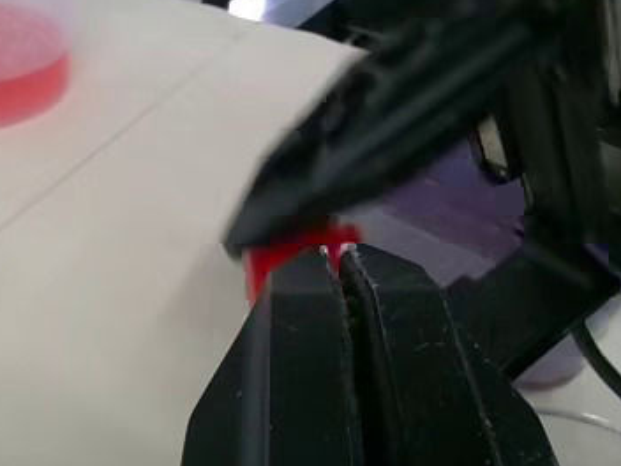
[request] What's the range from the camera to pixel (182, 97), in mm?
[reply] 536 millimeters
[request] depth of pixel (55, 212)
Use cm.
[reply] 39.9 centimeters
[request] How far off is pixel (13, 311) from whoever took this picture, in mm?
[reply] 332 millimeters
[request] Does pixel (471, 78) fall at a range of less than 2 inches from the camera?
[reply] No
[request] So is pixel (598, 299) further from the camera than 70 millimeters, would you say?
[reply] Yes
